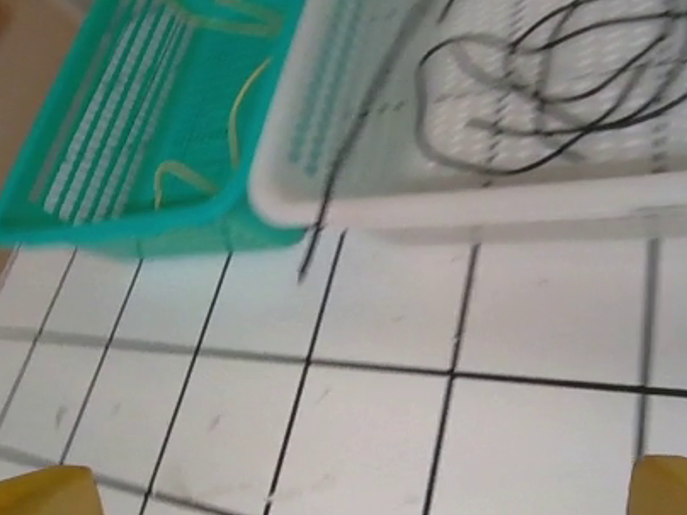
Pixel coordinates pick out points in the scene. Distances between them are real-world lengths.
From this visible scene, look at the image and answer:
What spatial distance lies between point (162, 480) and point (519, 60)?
368 mm

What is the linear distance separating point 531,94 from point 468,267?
4.85 inches

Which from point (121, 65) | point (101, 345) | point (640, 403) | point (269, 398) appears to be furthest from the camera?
point (121, 65)

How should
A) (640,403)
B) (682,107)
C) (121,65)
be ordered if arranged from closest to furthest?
(640,403) → (682,107) → (121,65)

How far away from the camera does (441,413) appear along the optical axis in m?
0.366

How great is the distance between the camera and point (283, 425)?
1.366ft

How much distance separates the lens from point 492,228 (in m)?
0.380

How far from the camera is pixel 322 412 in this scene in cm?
40.6

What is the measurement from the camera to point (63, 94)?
56.5cm

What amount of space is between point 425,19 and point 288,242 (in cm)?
19.5

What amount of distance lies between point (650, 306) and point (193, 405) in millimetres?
297

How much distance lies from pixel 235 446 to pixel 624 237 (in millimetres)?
264

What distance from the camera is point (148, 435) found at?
47.0cm

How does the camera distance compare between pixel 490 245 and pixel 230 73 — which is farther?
pixel 230 73

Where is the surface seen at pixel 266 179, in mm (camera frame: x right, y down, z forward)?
(-42, -43, 368)

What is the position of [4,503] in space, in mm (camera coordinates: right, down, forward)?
(-40, 29, 79)

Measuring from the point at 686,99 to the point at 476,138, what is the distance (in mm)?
124

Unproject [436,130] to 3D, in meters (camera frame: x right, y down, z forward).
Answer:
(0.063, -0.087, 0.458)

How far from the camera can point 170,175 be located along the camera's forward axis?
0.595 meters

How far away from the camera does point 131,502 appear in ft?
1.474

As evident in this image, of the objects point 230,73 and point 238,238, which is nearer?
point 238,238

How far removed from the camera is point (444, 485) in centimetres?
34.7

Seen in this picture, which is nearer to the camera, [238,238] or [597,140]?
[597,140]
